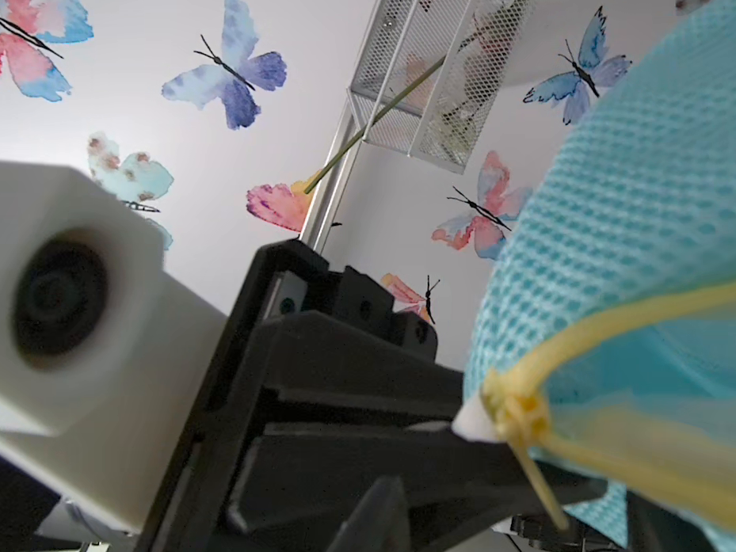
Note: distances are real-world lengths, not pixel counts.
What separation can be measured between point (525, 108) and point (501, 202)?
127 mm

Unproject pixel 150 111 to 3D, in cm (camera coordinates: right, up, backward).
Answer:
(-24.1, 18.3, -68.2)

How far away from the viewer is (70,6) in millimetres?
634

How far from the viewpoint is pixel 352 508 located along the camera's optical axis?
122mm

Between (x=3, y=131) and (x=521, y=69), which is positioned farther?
(x=3, y=131)

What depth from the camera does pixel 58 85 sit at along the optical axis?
0.675m

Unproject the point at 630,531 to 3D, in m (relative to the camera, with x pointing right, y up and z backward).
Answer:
(0.040, -0.036, -0.078)

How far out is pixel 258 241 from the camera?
2.468ft

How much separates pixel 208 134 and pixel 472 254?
1.193 feet

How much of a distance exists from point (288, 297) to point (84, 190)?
79 millimetres

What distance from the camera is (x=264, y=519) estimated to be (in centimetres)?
12.5

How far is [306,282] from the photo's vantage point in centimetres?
17.6

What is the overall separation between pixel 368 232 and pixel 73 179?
0.650 meters

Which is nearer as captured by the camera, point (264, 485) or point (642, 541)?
point (642, 541)

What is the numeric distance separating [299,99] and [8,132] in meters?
0.317

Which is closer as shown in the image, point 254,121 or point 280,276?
point 280,276

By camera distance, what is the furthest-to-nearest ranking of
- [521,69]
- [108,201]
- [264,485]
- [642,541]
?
[521,69]
[264,485]
[108,201]
[642,541]

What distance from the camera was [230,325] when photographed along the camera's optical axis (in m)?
0.160

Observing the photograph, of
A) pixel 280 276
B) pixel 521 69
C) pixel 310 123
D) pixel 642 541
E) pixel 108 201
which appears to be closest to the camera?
pixel 642 541

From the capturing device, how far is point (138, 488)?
14.0 centimetres

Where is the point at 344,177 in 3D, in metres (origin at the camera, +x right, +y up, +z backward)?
(-0.023, 0.111, -0.646)

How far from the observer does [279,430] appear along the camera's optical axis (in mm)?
132

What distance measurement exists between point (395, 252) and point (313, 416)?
0.623m
